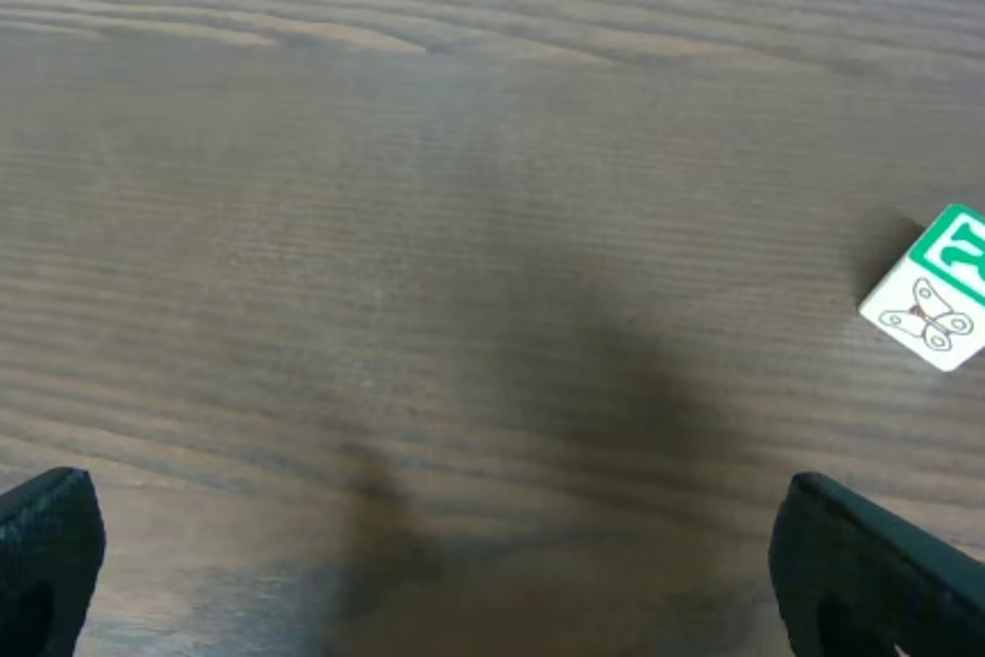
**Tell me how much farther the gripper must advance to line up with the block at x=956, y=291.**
around 10.0cm

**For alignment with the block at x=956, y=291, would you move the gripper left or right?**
right

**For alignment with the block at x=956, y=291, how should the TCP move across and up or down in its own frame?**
right: 14.1cm / down: 2.3cm

